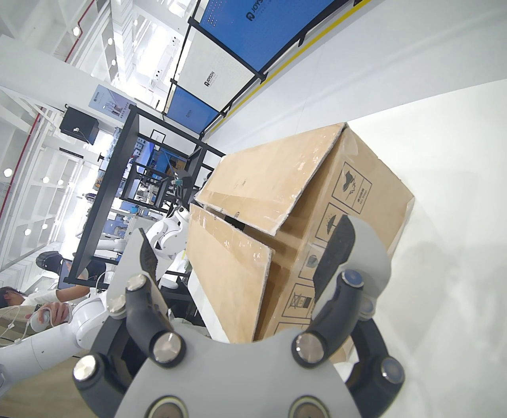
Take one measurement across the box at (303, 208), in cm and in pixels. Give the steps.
True size: about 26.9 cm
Opposite edges: (205, 292), (372, 151)
Apparent size = sqrt((372 - 205)^2 + (292 - 151)^2) = 219 px
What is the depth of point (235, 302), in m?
0.195
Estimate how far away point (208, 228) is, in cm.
30.0
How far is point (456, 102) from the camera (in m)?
0.227
